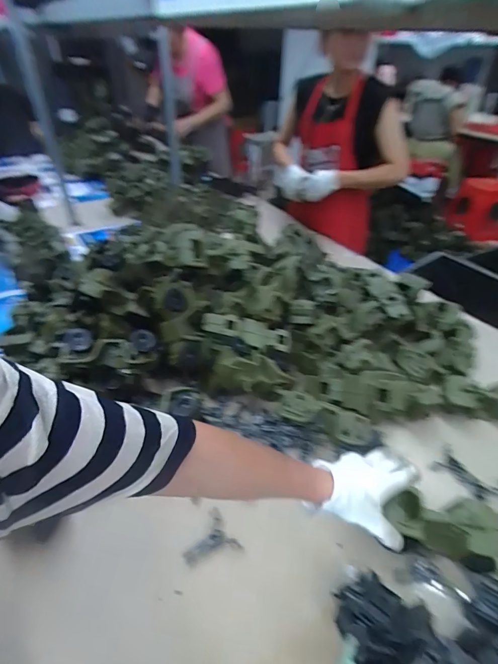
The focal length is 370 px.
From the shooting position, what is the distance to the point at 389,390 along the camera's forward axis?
638 mm

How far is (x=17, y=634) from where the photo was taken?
1.502 ft

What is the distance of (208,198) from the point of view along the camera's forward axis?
145.6cm

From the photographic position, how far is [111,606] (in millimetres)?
498

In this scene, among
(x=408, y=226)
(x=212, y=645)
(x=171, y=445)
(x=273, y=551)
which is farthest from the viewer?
(x=408, y=226)

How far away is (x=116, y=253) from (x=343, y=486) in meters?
0.642

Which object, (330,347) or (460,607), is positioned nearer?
(460,607)

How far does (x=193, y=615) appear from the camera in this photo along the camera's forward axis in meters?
0.497

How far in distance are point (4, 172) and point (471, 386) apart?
7.515ft

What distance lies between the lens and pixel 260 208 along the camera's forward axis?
5.520 ft

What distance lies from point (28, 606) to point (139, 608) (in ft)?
0.455

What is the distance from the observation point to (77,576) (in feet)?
1.683

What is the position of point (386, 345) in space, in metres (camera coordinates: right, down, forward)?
(0.306, 0.030, 0.829)

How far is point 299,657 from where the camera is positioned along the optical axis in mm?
462

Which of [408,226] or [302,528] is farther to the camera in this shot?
[408,226]

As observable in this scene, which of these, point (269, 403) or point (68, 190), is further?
point (68, 190)

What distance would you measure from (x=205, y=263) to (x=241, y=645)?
0.628m

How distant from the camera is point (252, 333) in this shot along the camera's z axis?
76.4 cm

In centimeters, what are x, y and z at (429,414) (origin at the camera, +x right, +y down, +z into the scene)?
(36.1, 16.4, 74.2)

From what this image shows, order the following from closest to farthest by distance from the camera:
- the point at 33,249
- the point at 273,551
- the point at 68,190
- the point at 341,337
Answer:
the point at 273,551
the point at 341,337
the point at 33,249
the point at 68,190

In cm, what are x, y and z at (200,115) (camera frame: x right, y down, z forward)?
(-27.2, -122.6, 210.0)

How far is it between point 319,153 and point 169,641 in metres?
1.341

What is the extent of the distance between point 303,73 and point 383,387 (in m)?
1.348
